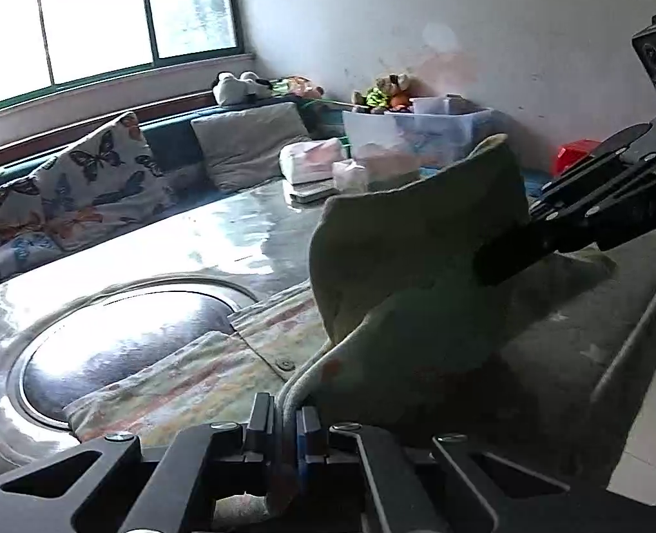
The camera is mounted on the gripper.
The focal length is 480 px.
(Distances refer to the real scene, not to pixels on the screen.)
- the point at (78, 223) → the point at (65, 475) length: 1.99 m
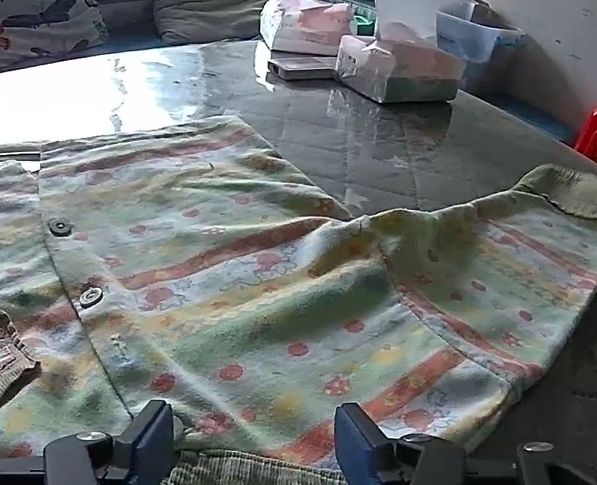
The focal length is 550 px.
- the point at (430, 225) → the point at (383, 38) length: 0.32 m
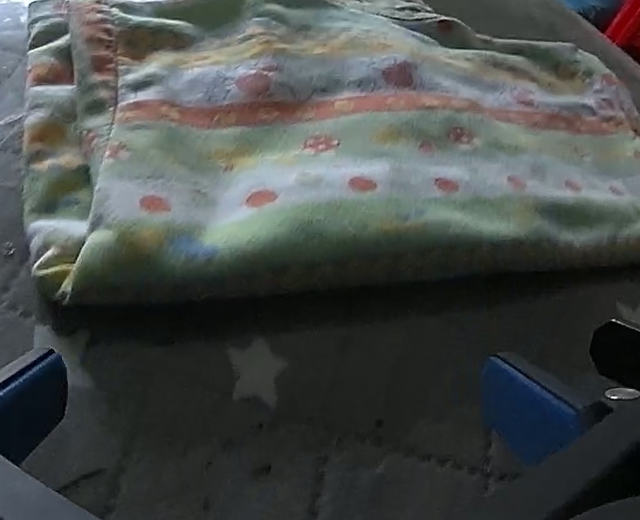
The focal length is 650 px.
- the point at (615, 468) → the point at (401, 310) length: 0.14 m
